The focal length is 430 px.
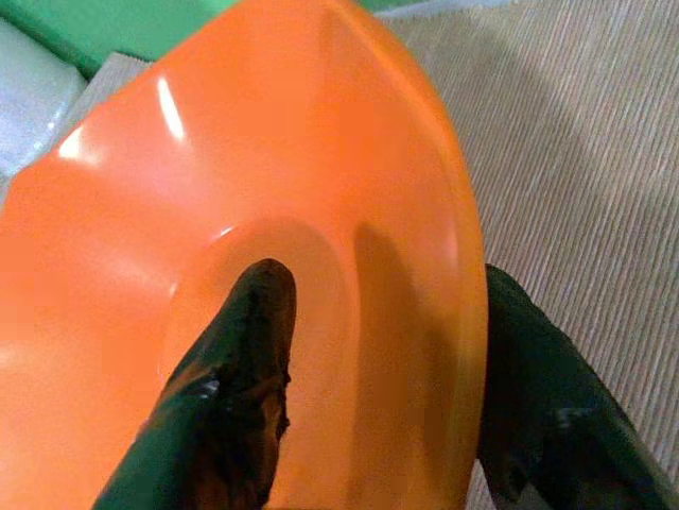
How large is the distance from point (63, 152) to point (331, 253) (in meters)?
0.13

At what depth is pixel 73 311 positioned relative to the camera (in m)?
0.18

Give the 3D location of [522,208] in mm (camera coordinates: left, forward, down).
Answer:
(-55, 129, -12)

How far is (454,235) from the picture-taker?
6.5cm

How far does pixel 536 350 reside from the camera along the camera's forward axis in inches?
2.49

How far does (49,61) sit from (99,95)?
6.6cm

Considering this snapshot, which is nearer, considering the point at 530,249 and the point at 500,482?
the point at 500,482

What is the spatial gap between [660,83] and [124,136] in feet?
0.61

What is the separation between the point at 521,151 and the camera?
0.14 meters

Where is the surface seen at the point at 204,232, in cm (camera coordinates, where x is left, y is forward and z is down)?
(5.5, 17.6, -0.7)

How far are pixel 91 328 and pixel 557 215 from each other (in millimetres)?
183

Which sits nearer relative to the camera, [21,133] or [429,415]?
[429,415]

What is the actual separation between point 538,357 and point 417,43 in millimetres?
144

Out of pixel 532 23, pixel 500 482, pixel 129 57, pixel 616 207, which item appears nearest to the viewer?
pixel 500 482

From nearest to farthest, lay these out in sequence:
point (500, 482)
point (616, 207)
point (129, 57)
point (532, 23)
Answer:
1. point (500, 482)
2. point (616, 207)
3. point (532, 23)
4. point (129, 57)

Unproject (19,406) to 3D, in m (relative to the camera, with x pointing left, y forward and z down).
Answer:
(0.126, 0.170, 0.062)

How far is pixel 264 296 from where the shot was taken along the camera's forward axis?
0.08m

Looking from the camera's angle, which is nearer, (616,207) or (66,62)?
(616,207)

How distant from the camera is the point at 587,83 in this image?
5.18 inches

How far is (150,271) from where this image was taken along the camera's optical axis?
0.595 feet

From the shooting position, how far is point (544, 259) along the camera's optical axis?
0.393 feet

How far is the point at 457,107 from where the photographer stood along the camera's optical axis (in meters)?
0.15

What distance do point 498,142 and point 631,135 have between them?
36 mm
